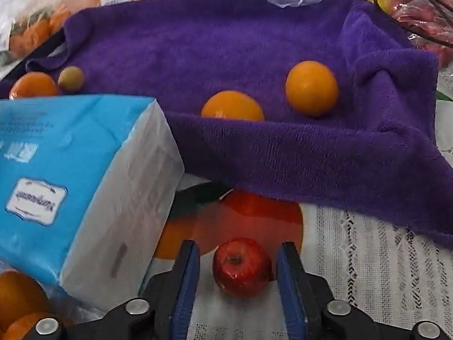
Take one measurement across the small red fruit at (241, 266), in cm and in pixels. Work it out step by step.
Real size ~ 2.5 cm
Edges: (239, 237), (245, 298)
Apparent size = sqrt((245 - 239)**2 + (298 - 237)**2) = 61 px
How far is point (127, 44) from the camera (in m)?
0.284
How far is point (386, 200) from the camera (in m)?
0.130
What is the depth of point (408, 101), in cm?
15.5
